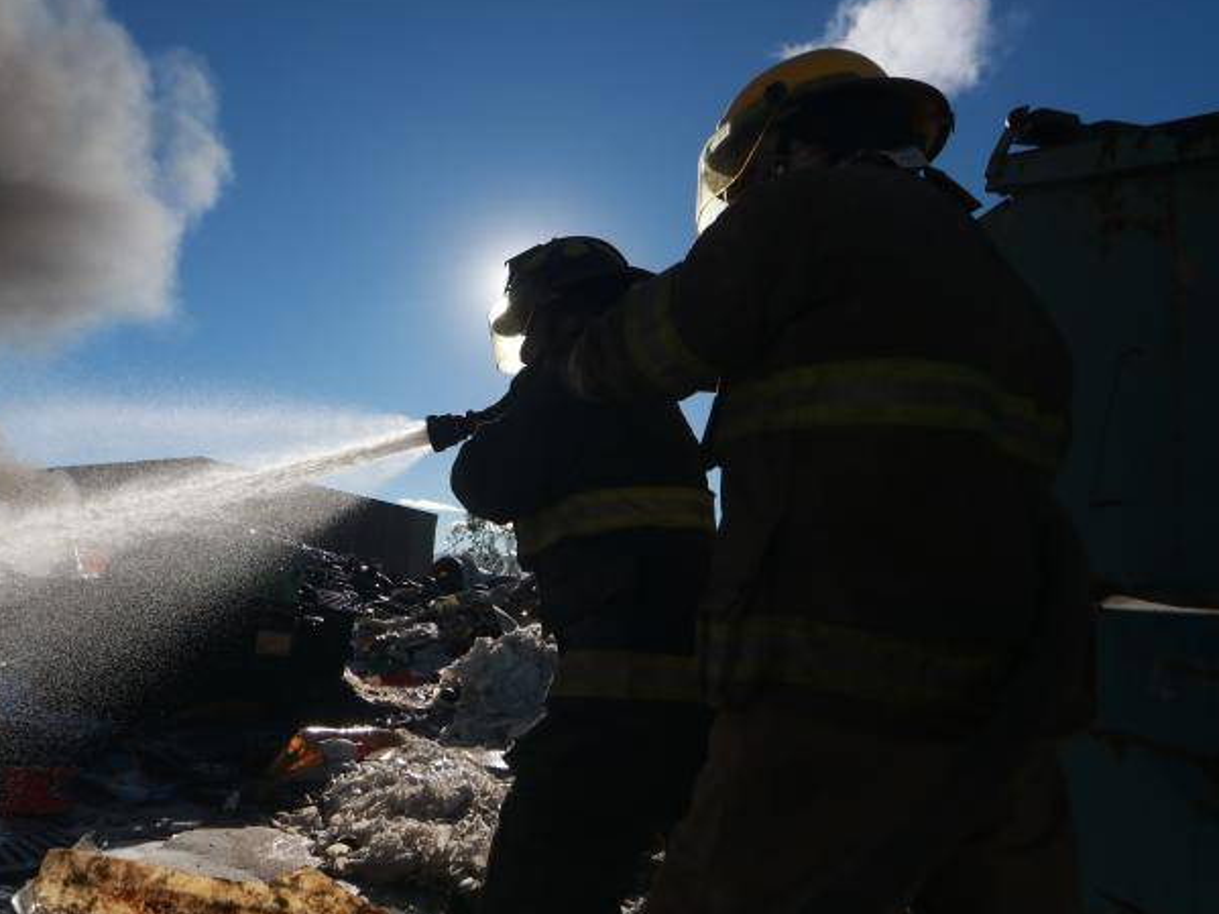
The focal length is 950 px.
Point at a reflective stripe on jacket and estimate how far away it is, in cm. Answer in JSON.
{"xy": [894, 406], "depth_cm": 118.7}
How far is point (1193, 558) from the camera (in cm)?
167.5
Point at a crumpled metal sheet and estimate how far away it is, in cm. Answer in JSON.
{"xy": [230, 896], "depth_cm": 226.6}
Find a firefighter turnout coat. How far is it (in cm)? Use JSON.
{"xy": [861, 444], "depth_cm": 119.5}
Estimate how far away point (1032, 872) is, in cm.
123.5
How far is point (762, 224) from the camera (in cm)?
131.0
